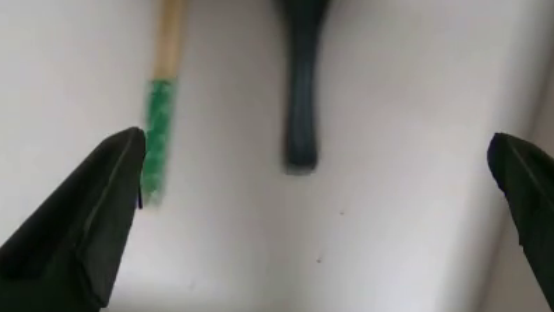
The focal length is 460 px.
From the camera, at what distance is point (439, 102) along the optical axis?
27.9 cm

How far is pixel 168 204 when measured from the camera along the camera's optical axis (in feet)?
0.93

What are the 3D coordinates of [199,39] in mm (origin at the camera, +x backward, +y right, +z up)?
(-263, -45, 67)

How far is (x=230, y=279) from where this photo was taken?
11.63 inches

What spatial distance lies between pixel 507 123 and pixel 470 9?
7.5cm

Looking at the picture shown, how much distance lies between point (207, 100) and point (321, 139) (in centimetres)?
7.3

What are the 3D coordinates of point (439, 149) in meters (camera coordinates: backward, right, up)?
(-0.287, 0.103, 0.004)

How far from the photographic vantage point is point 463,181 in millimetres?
291

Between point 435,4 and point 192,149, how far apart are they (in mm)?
167

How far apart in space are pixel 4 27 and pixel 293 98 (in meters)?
0.16

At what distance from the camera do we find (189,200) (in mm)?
284

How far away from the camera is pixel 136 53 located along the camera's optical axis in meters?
0.26

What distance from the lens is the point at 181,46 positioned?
26.3cm

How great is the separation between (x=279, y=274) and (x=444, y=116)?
14.6 centimetres

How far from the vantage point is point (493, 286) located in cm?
29.1

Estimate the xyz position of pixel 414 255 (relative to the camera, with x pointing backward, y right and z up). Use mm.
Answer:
(-301, 91, -66)

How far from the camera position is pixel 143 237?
0.932 feet

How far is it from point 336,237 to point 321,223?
0.01m
